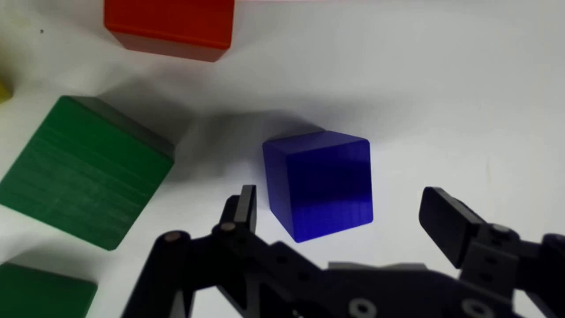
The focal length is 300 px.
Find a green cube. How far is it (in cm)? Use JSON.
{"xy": [86, 172], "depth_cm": 12.4}
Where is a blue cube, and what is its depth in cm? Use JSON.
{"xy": [328, 190], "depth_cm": 16.1}
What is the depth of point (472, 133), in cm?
25.3
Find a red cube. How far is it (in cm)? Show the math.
Location: (171, 22)
Opposite edges: (109, 31), (232, 31)
Apparent span = 232 − 109 = 123 px
Real span ≈ 4.9 cm
Depth = focal length × real span ÷ apparent span = 300 × 4.9 ÷ 123 = 12.0 cm
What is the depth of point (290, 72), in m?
0.194
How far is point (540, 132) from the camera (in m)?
0.279
